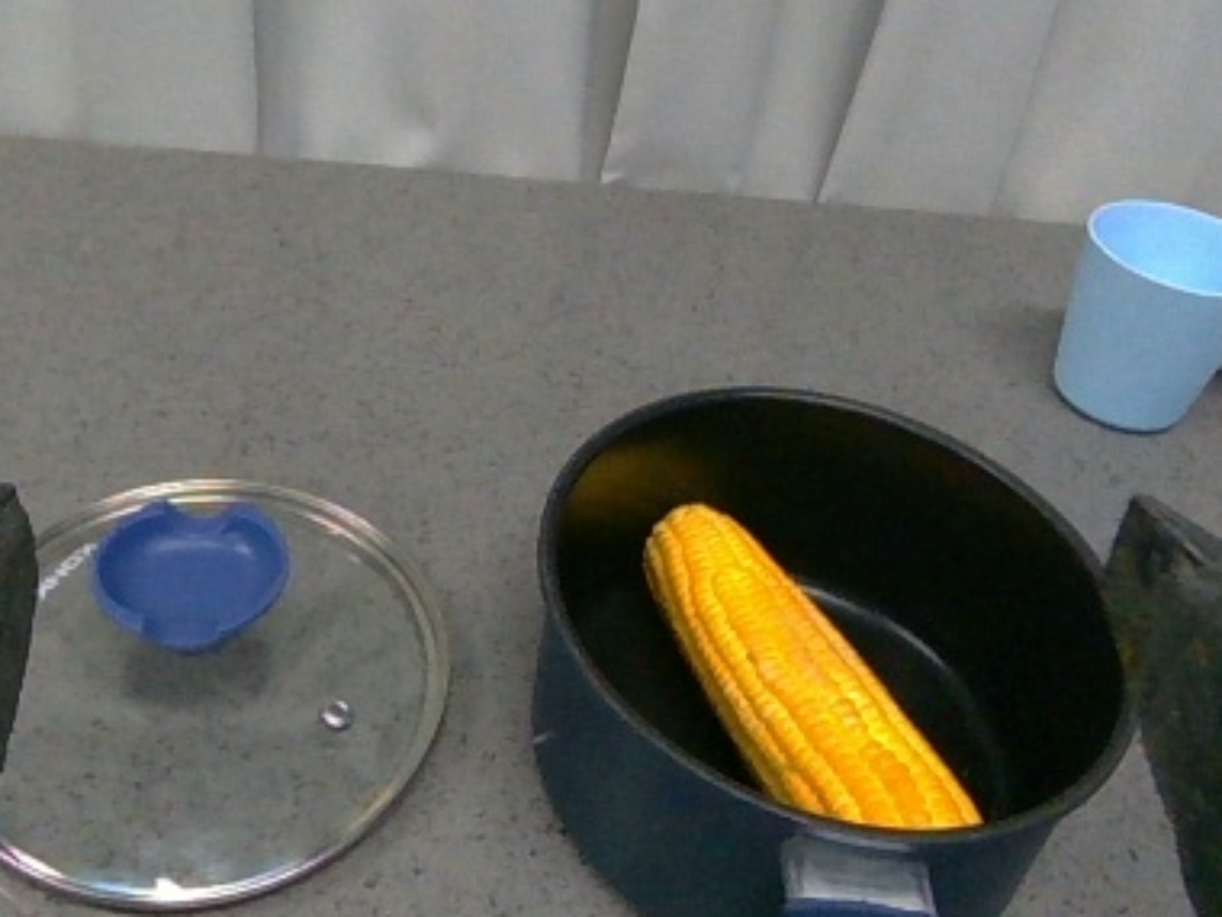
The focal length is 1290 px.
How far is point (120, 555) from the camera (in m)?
0.403
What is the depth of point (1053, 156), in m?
0.720
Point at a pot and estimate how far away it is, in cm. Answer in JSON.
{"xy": [947, 571], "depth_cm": 42.9}
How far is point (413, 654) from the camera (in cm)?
44.0
